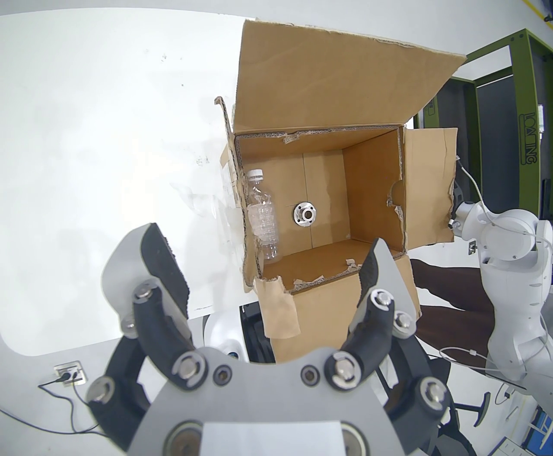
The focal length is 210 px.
Question: I'm checking: pixel x=213, y=144 further than 1m from the camera? Reply YES or NO.
Answer: NO

Question: I'm checking: pixel x=302, y=157 further than 1m from the camera? Reply YES or NO.
Answer: NO

Question: I'm checking: pixel x=443, y=438 further than 2m from the camera? Reply YES or NO.
Answer: NO

